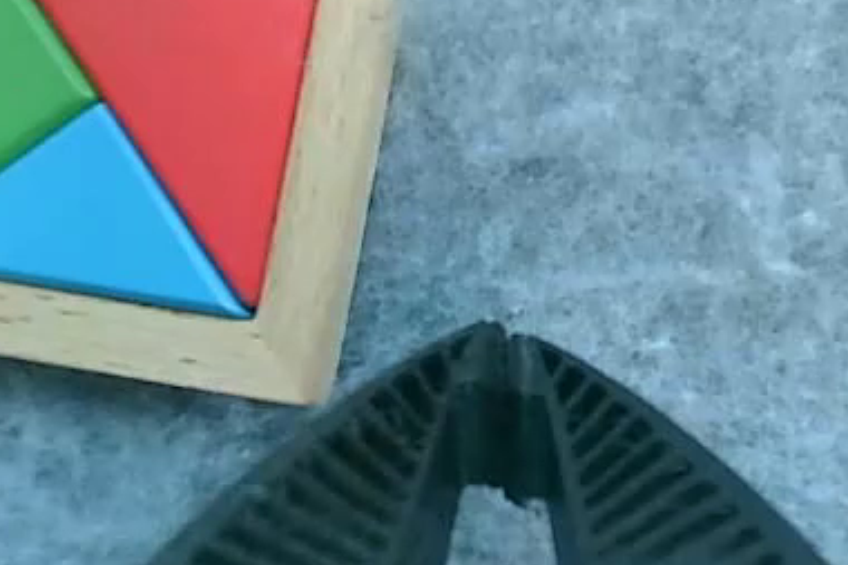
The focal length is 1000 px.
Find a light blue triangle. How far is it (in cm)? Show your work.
Position in the image: (76, 217)
Edges: (68, 288), (98, 105)
Span in the image = √((98 - 68)² + (288 - 105)²) = 185 px
Real span ≈ 2.3 cm
Distance from the camera = focal length · real span / span in the image = 1000 · 2.3 / 185 = 12.4 cm
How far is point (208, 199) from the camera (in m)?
0.127
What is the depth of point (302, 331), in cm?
12.6
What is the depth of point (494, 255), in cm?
13.4
